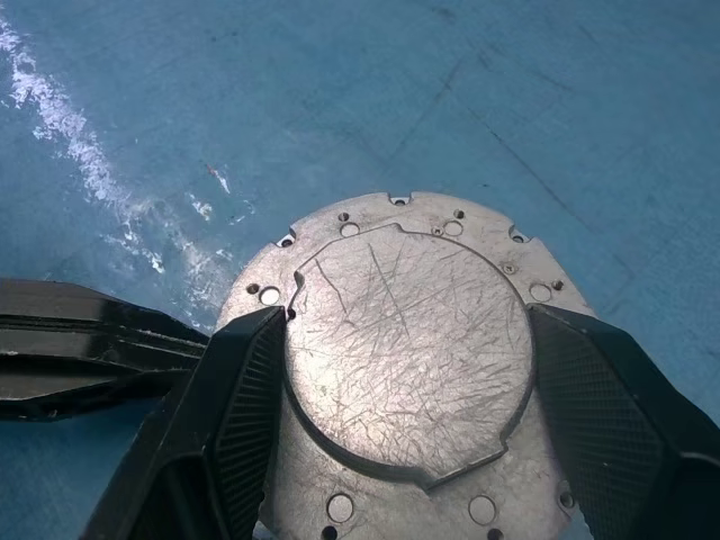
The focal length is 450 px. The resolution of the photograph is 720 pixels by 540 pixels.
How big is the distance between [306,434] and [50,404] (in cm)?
6.5

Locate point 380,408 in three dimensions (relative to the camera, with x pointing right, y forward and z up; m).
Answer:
(0.005, 0.089, -0.027)

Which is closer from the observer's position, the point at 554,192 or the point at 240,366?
the point at 240,366

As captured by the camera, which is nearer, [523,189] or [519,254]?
[519,254]

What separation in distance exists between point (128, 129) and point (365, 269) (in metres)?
0.15

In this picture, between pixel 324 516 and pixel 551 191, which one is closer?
pixel 324 516

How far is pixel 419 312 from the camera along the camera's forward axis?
101mm

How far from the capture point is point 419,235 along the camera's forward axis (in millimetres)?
113

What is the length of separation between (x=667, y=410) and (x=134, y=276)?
0.530 feet

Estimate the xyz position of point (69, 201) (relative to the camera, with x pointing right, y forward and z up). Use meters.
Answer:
(-0.116, 0.179, 0.030)

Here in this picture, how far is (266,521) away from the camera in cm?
8.3

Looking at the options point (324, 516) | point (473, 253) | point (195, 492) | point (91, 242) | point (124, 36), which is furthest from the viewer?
point (124, 36)

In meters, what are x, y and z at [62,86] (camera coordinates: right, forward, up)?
(-0.141, 0.211, 0.091)

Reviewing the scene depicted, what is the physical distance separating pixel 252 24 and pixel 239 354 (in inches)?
8.34

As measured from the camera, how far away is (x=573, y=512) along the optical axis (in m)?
0.08

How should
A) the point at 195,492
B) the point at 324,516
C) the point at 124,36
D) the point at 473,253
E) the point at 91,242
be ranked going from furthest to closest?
1. the point at 124,36
2. the point at 91,242
3. the point at 473,253
4. the point at 324,516
5. the point at 195,492

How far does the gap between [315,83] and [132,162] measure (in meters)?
0.09

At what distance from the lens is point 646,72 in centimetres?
20.8

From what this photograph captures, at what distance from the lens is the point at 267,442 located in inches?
3.37

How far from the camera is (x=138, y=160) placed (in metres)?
0.19

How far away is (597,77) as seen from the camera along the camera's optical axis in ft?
0.68

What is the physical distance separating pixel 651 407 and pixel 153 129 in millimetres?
205

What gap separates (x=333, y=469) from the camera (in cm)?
8.6
